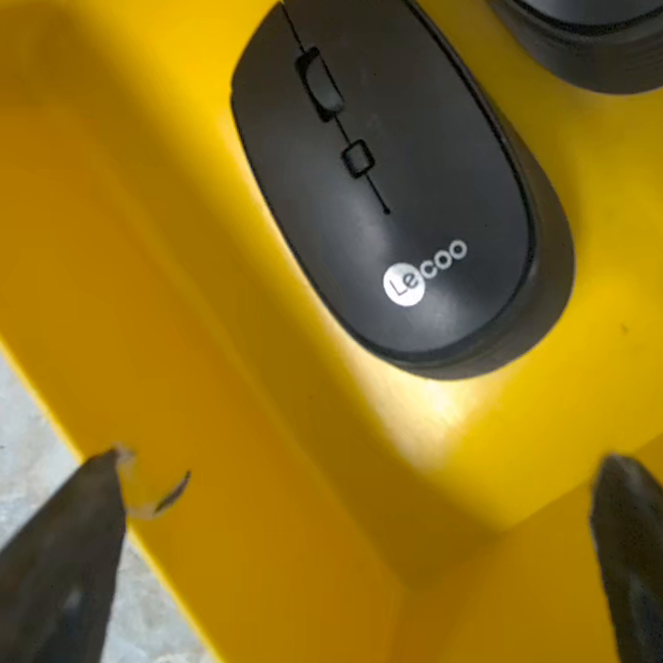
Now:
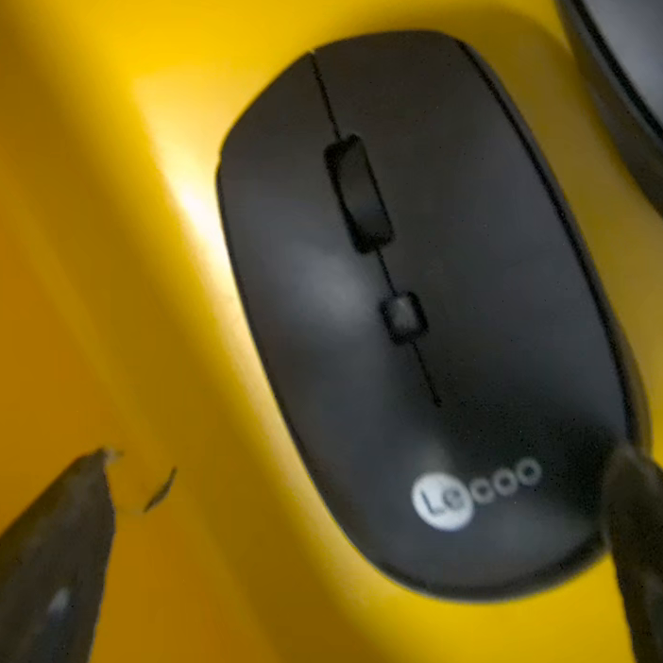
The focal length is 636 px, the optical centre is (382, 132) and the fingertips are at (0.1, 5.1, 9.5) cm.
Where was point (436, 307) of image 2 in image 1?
[378, 146]
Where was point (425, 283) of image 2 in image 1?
[369, 132]
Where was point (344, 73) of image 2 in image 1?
[301, 8]
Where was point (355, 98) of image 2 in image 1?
[311, 22]
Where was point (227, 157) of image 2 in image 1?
[235, 87]
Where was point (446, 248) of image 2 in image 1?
[380, 105]
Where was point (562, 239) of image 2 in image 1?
[454, 79]
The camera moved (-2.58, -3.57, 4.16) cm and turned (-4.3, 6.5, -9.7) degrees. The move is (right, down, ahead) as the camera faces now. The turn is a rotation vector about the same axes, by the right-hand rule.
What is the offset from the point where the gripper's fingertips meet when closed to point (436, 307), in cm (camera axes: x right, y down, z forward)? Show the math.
Same point in image 1: (378, 146)
Lens distortion: small
With the camera's turn undone = (378, 146) rotated by (4.3, -6.5, 9.7) degrees = (307, 91)
Parallax in y = 91 - 307 = -216 px
Pixels from centre = 91 - 132 = -41 px
Depth = (focal length × move down - pixels from centre × move ahead) / parallax = (636 × (-3.57) - (-41) × 4.16) / (-216) = (-2270.52 - (-170.56)) / (-216) = -2099.96 / (-216) = 9.7 cm
Right of the camera ≈ 0.8 cm
Down from the camera ≈ 2.5 cm
From the fingertips = (right, down, depth) - fingertips = (0.8, 2.5, 9.7) - (0.1, 5.1, 9.5) = (0.7, -2.6, 0.2) cm
Between the fingers? no
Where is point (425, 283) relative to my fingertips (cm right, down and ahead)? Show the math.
Same point in image 1: (369, 132)
Lens distortion: small
With the camera's turn undone = (369, 132) rotated by (4.3, -6.5, 9.7) degrees = (301, 76)
Parallax in y = 76 - 283 = -207 px
Pixels from centre = 76 - 132 = -56 px
Depth = (focal length × move down - pixels from centre × move ahead) / parallax = (636 × (-3.57) - (-56) × 4.16) / (-207) = (-2270.52 - (-232.96)) / (-207) = -2037.56 / (-207) = 9.8 cm
Right of the camera = (x - centre x) × depth / focal length = (425 - 382) × 9.8 / 636 = 0.7 cm
Down from the camera = (y - centre y) × depth / focal length = (283 - 132) × 9.8 / 636 = 2.3 cm
From the fingertips = (right, down, depth) - fingertips = (0.7, 2.3, 9.8) - (0.1, 5.1, 9.5) = (0.6, -2.8, 0.3) cm
Between the fingers? no
